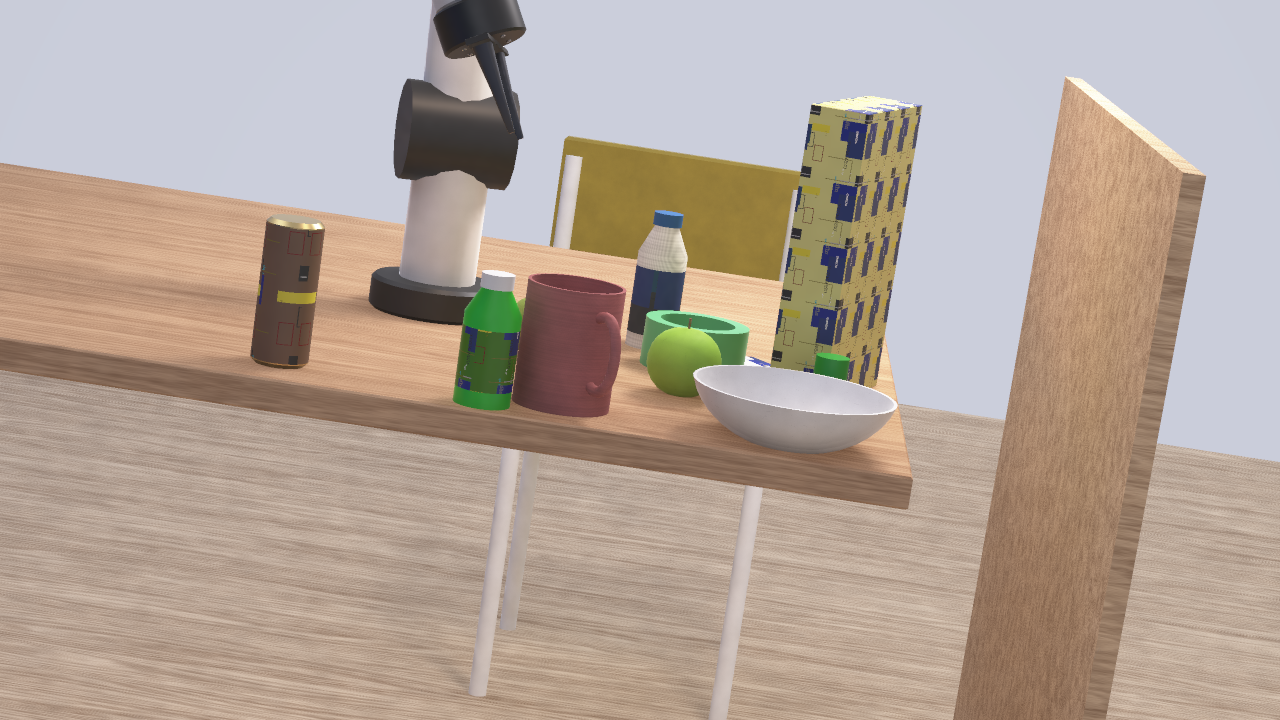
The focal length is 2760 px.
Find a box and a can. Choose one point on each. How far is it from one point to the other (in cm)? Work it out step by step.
Box: pixel (846, 234), depth ≈ 261.5 cm
Can: pixel (287, 291), depth ≈ 247.5 cm
Offset across the image ≈ 51.5 cm
Depth offset = 261.5 - 247.5 = 14.0 cm
Total distance = √(offset across the image² + depth offset²) = √(51.5² + 14.0²) = 53.4 cm
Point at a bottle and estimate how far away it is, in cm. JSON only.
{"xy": [657, 274], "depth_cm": 282.6}
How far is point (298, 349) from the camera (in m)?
2.492
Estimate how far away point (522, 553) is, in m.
4.682
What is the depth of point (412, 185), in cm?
284.2
